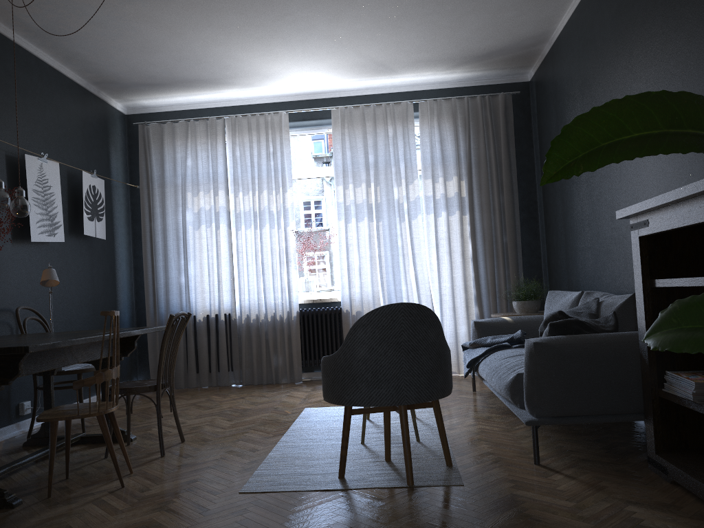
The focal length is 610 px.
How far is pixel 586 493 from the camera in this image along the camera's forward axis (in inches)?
97.0

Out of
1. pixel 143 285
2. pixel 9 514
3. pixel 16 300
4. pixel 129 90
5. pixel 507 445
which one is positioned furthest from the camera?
pixel 143 285

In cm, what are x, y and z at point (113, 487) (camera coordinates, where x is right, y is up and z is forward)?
(-114, -103, 293)

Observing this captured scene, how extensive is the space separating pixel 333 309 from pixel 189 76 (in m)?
2.64

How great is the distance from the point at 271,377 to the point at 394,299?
1493 millimetres

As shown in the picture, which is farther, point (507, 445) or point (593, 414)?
point (507, 445)

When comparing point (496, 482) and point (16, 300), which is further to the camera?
point (16, 300)

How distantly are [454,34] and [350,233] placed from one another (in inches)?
82.2

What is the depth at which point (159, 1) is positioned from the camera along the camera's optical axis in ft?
14.1

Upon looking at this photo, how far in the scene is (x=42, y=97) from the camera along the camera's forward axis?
197 inches

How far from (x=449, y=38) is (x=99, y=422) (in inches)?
162

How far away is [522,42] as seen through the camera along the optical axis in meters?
5.40

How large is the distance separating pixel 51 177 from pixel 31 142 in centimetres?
30

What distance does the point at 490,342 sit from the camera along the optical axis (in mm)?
4471

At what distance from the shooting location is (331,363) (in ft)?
9.28

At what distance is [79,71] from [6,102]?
107 centimetres

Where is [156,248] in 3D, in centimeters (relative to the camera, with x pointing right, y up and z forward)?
(-205, 26, 638)

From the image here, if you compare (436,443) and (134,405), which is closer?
(436,443)

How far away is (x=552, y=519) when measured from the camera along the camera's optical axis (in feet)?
7.26

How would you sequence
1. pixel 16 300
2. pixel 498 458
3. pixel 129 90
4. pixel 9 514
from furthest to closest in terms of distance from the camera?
pixel 129 90 → pixel 16 300 → pixel 498 458 → pixel 9 514

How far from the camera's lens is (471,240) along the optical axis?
19.9ft

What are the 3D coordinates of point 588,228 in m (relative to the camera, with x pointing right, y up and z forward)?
(1.82, 0.35, 4.69)

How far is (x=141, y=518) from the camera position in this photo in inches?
97.9
